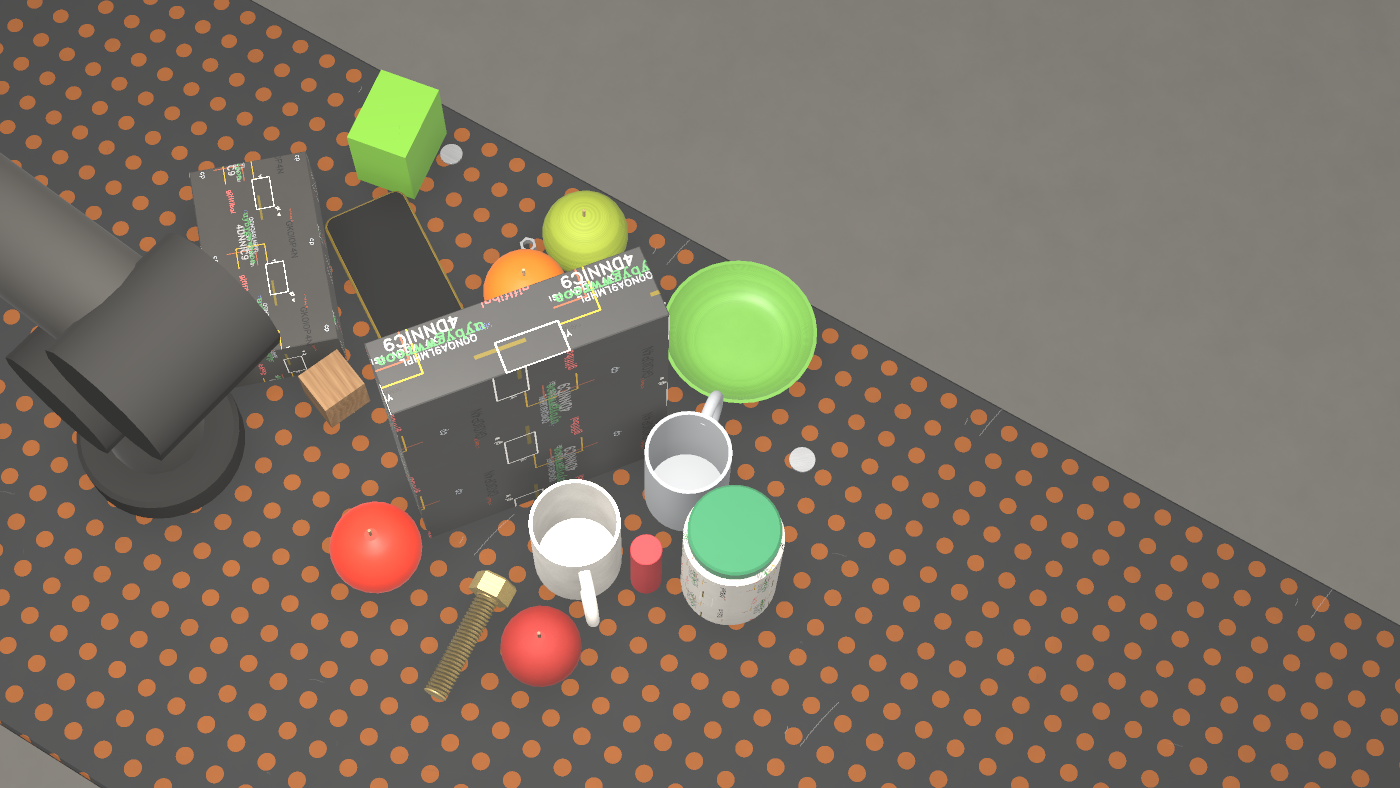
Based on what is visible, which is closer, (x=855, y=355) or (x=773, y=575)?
(x=773, y=575)

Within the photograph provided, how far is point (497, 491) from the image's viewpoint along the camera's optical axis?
1.667 metres

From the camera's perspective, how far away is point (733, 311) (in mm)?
1783

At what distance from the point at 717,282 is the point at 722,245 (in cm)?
86.6

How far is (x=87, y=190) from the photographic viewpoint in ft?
5.954

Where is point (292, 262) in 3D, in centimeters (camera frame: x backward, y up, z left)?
(-172.8, 11.0, 34.0)

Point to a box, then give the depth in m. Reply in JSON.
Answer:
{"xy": [526, 389], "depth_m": 1.498}

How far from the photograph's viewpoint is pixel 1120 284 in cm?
263.6

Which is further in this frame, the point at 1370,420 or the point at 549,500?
the point at 1370,420

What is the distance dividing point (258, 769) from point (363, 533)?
0.203 meters

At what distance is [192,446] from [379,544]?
0.182 meters

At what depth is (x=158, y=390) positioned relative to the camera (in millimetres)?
1298

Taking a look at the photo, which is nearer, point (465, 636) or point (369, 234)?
point (465, 636)

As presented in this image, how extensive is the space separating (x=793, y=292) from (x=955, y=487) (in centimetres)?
21.6

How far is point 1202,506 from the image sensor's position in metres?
2.529

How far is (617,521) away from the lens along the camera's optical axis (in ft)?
5.310

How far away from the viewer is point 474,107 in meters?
2.707

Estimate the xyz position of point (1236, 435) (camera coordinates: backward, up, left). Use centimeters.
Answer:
(-256.4, -5.1, -66.4)
